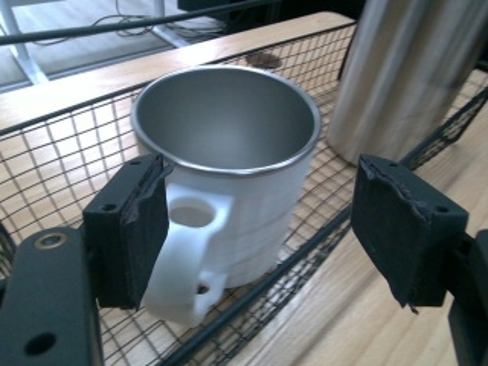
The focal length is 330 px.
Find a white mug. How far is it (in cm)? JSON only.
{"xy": [227, 174], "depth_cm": 12.3}
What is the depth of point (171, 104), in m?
0.174
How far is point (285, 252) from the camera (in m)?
0.220
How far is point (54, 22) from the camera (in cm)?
190.0
